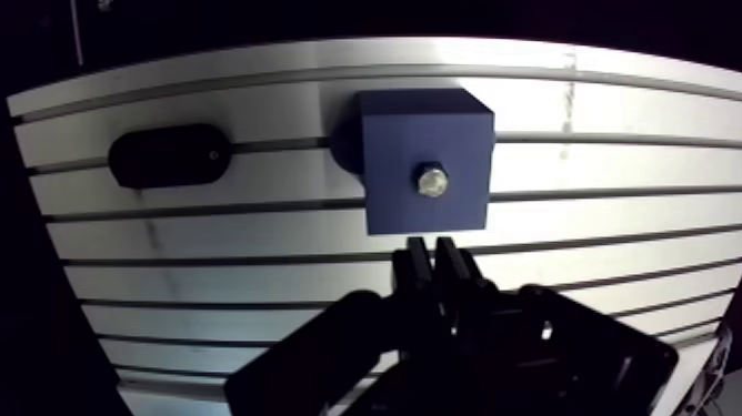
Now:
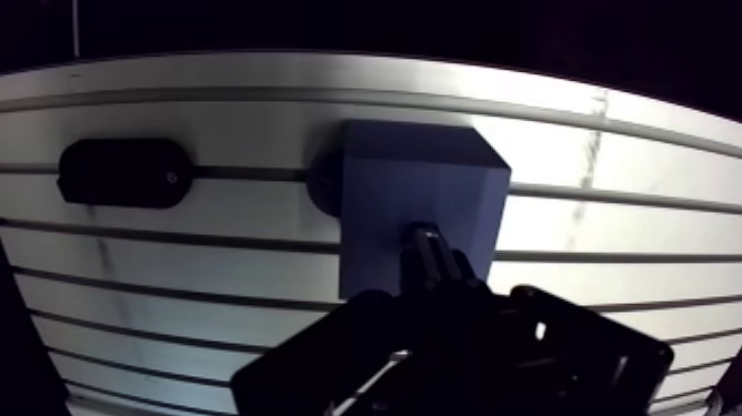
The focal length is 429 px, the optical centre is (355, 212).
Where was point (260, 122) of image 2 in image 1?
[286, 101]
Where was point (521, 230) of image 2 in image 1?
[513, 172]
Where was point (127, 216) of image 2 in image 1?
[173, 196]
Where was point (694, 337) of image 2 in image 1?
[693, 268]
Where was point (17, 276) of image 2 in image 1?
[66, 269]
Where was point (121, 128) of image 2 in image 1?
[164, 118]
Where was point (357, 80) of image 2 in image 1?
[363, 58]
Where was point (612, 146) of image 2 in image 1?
[586, 94]
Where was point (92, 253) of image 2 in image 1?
[141, 235]
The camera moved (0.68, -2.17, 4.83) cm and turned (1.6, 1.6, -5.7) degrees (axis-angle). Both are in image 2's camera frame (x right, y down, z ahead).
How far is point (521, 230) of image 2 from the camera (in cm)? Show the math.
Same point in image 1: (513, 172)
Lens distortion: too large to triangulate
Estimated depth ≈ 27.0 cm
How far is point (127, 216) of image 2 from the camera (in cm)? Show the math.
Same point in image 1: (173, 196)
Lens distortion: too large to triangulate
Estimated depth ≈ 27.0 cm
